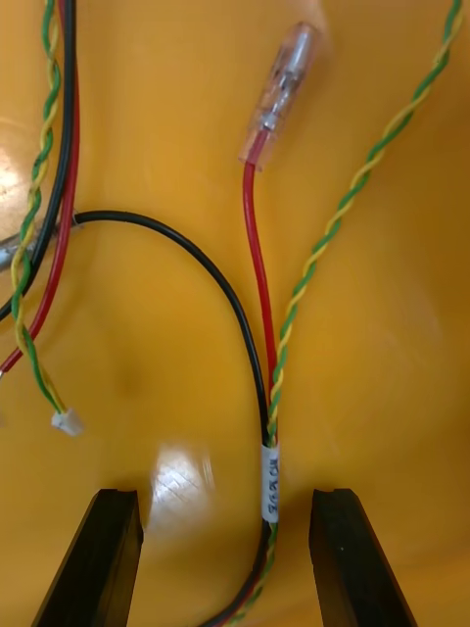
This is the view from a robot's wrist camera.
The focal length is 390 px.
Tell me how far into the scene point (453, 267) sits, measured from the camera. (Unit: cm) It's about 8.3cm away.
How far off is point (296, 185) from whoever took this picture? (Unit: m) 0.077m from the camera.
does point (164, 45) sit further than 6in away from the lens Nope
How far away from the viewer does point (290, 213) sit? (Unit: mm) The depth is 78mm.
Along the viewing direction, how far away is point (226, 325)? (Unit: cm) I'd estimate 8.6cm.
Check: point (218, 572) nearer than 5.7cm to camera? Nope
